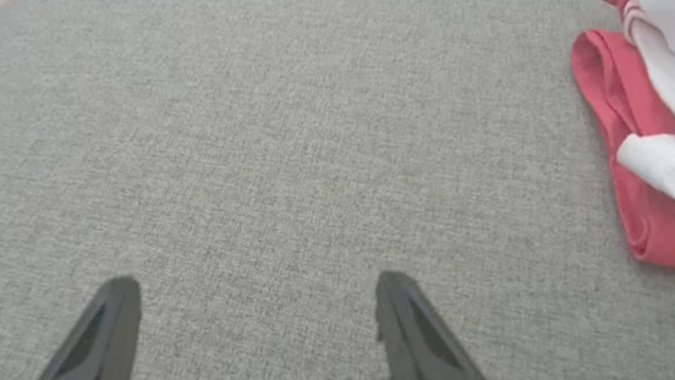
The depth of point (493, 158) is 21.4 centimetres.
The depth of point (232, 146) is 21.2 centimetres.
The depth of point (517, 34) is 27.0 centimetres.
The depth of point (489, 88) is 24.1 centimetres.
The depth of point (427, 45) is 26.1 centimetres.
